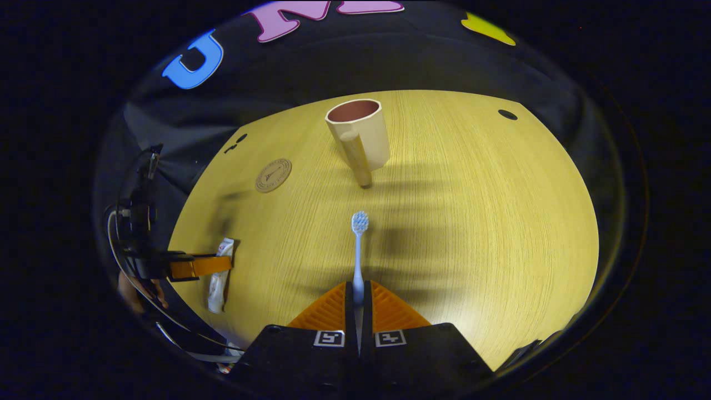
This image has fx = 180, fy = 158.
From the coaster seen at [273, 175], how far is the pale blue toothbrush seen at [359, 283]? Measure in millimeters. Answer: 309
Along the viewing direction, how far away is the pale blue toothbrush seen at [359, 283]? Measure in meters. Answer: 0.129
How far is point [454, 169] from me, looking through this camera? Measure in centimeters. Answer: 23.4
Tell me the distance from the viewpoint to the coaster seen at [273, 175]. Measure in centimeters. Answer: 34.2
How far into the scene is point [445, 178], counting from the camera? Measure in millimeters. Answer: 230
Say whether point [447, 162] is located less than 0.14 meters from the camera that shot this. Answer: no
